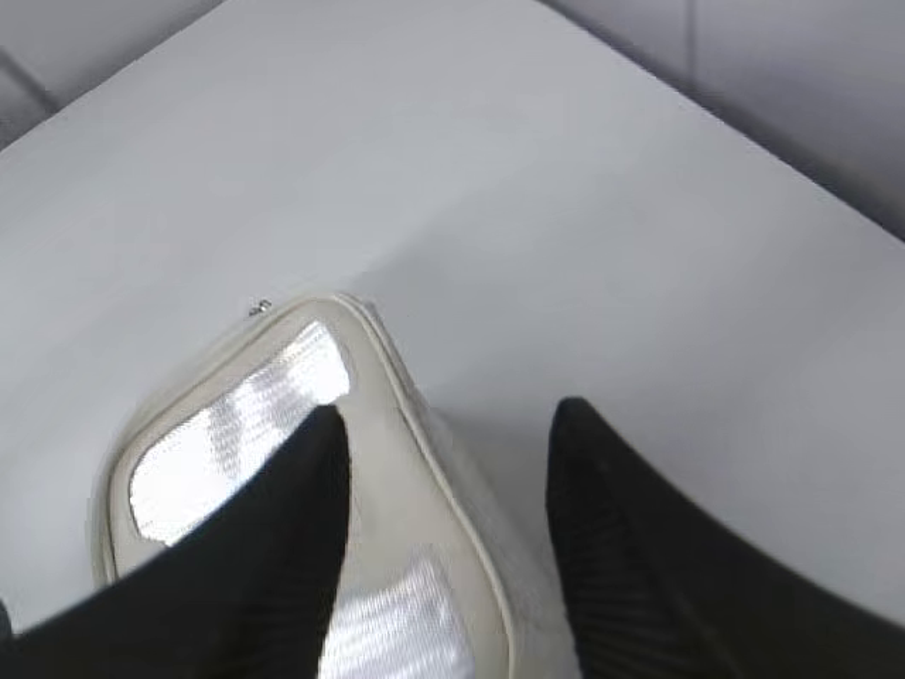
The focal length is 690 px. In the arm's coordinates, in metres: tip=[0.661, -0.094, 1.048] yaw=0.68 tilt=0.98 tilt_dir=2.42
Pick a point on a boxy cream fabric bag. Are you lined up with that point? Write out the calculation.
Boxy cream fabric bag: at (267, 423)
Where the gripper would land if lowered vertically: (571, 623)
Gap right in the image ≈ -0.118 m
Gap up in the image ≈ 0.077 m
Image right, in the arm's axes = (cos(yaw), sin(yaw)) = (cos(0.68), sin(0.68)) = (0.778, 0.629)
Image up, in the arm's axes = (-sin(yaw), cos(yaw)) = (-0.629, 0.778)
Move = gap right * image right + gap up * image up = -0.118 * (0.778, 0.629) + 0.077 * (-0.629, 0.778) = (-0.140, -0.014) m
Goal = tip + move = (0.661, -0.094) + (-0.140, -0.014) = (0.521, -0.108) m
Length of the move = sqrt((-0.140)^2 + (-0.014)^2) = 0.141 m
Lined up (within 0.02 m)? 0.141 >= 0.02, so no
